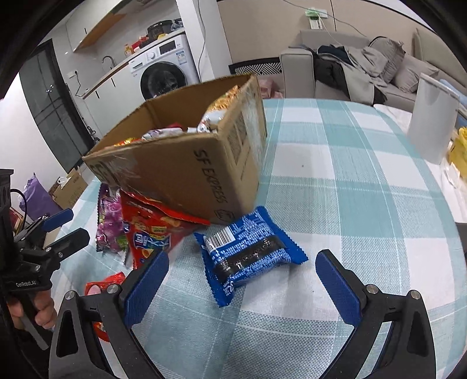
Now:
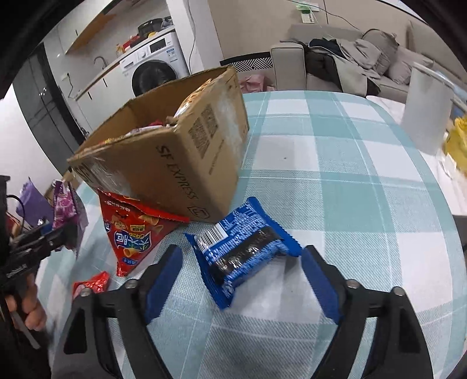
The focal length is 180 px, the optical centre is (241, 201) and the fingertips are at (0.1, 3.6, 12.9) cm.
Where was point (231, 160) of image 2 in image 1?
[255, 167]
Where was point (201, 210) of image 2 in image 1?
[227, 214]
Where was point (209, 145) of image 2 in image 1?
[240, 151]
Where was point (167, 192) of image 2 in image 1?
[195, 195]
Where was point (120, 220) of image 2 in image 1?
[141, 221]
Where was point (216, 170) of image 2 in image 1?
[245, 176]
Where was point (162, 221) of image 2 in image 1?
[183, 223]
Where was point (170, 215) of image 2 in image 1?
[192, 218]
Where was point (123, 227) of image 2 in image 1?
[143, 228]
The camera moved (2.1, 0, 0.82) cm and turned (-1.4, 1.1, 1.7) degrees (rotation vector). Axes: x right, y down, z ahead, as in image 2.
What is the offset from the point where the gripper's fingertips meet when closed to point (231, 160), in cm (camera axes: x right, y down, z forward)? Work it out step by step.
Match in image 1: (255, 167)
Lens distortion: small
With the camera's turn undone = (255, 167) rotated by (1.4, -1.1, -1.7) degrees = (251, 162)
Shift in x = 251 - 231 = 20 px
Pixels from centre = 251 - 241 = 10 px
Depth = (focal length * move right - pixels from centre * move ahead) / shift = (180 * 2.1 - 10 * 0.82) / 20 = (378 - 8.2) / 20 = 369.8 / 20 = 18.5 cm
Right of the camera = (x - centre x) * depth / focal length = (231 - 241) * 18.5 / 180 = -1.0 cm
Down from the camera = (y - centre y) * depth / focal length = (160 - 201) * 18.5 / 180 = -4.2 cm
From the fingertips = (right, down, depth) - fingertips = (-1.0, -4.2, 18.5) - (0.1, 3.6, 12.9) = (-1.1, -7.8, 5.6) cm
Would closing now pinch that exact spot? no
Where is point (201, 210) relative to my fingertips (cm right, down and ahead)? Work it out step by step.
Match in image 1: (227, 214)
Lens distortion: small
With the camera's turn undone = (227, 214) rotated by (1.4, -1.1, -1.7) degrees = (224, 210)
Shift in x = 224 - 201 = 23 px
Pixels from centre = 224 - 241 = -17 px
Depth = (focal length * move right - pixels from centre * move ahead) / shift = (180 * 2.1 - (-17) * 0.82) / 23 = (378 - (-13.94)) / 23 = 391.94 / 23 = 17.0 cm
Right of the camera = (x - centre x) * depth / focal length = (201 - 241) * 17.0 / 180 = -3.8 cm
Down from the camera = (y - centre y) * depth / focal length = (210 - 201) * 17.0 / 180 = 0.8 cm
From the fingertips = (right, down, depth) - fingertips = (-3.8, 0.8, 17.0) - (0.1, 3.6, 12.9) = (-3.9, -2.8, 4.1) cm
Would closing now pinch that exact spot? no
